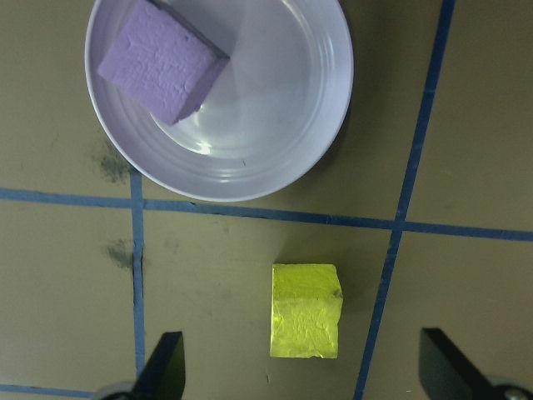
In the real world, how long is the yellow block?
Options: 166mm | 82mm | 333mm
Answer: 82mm
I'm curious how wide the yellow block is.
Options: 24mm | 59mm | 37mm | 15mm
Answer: 59mm
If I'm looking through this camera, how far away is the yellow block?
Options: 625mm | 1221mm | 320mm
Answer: 320mm
